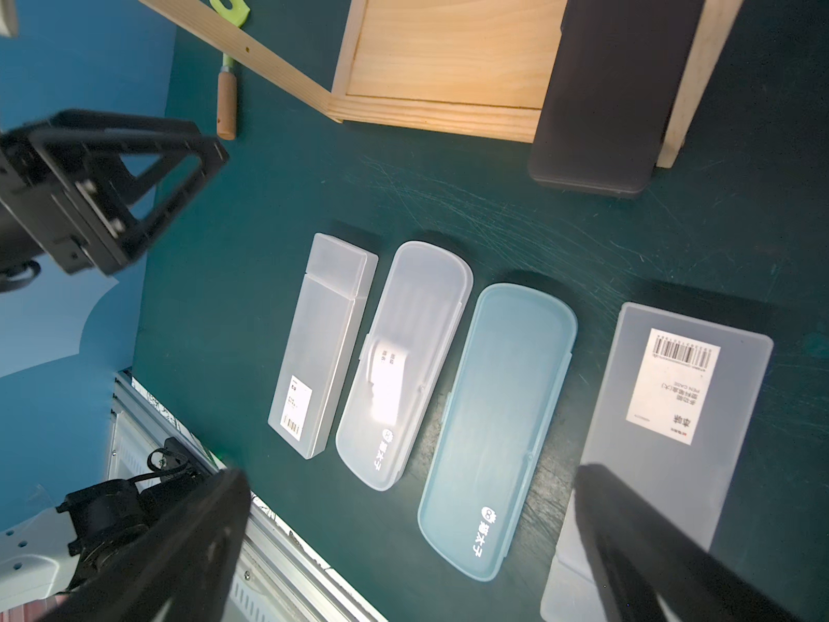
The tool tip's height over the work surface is 0.20m.
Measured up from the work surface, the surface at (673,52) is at 0.04m.
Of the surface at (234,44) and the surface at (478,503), the surface at (478,503) is lower.
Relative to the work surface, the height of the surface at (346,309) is 0.02m.
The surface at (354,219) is 0.00m above the work surface.
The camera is 0.29m above the work surface.
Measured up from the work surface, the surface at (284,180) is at 0.00m.
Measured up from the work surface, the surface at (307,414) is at 0.02m.
